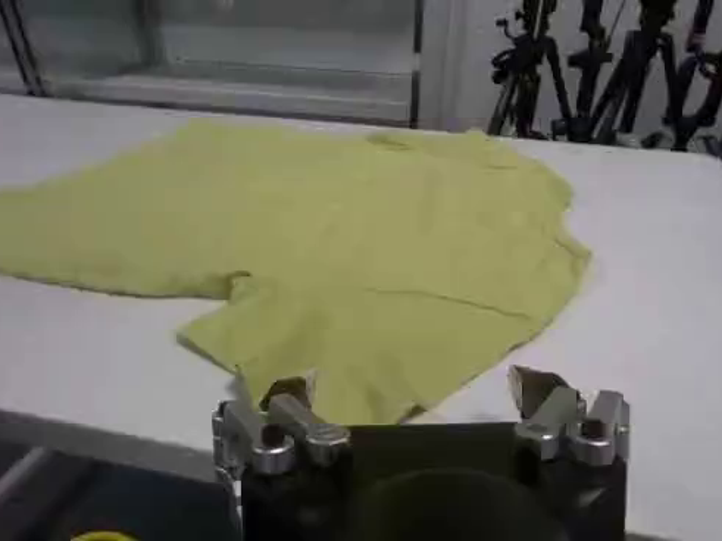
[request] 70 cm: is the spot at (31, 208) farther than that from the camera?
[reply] no
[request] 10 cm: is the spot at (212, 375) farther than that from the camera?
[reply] yes
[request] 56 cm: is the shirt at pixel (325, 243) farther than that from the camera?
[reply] no
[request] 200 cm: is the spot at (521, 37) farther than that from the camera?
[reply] no
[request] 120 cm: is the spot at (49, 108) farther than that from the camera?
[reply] no
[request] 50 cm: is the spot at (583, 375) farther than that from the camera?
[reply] no
